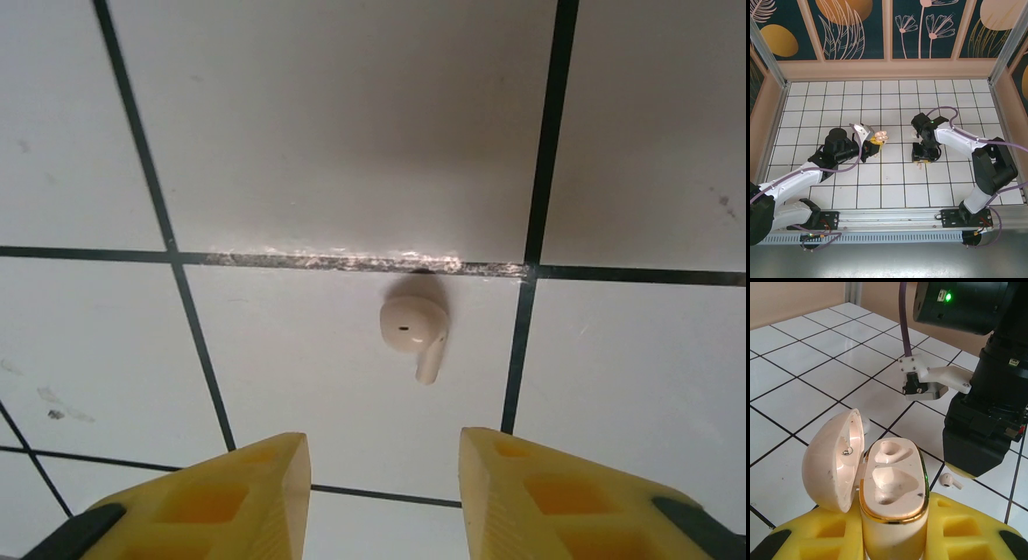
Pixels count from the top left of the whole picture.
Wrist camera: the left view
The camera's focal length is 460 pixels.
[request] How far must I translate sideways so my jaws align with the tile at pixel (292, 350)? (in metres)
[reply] 0.028 m to the left
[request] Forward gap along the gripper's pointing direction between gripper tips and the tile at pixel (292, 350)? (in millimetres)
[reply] roughly 53 mm
